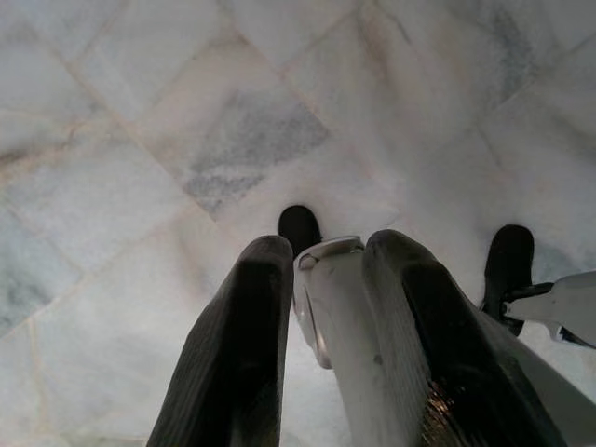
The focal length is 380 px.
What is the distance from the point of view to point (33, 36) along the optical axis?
0.638m

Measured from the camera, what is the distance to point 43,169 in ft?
2.121

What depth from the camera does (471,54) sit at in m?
0.641

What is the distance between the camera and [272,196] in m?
0.645

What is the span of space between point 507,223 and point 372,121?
0.291m

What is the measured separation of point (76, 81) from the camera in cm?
63.9

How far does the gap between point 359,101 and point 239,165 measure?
230 mm

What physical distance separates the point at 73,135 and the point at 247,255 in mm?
689

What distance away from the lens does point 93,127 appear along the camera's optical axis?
25.27 inches

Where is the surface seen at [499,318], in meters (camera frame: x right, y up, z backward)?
(0.318, -0.153, -0.602)

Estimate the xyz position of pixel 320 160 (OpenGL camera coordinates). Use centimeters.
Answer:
(3.5, 10.5, -64.3)

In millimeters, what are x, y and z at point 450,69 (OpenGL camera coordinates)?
(255, 261, -641)

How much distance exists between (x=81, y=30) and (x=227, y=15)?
0.249 meters

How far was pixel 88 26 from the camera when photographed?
2.091ft

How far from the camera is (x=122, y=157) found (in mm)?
644

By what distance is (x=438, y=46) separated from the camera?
2.101 feet

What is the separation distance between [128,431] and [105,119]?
549 millimetres

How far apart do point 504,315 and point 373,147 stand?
339mm
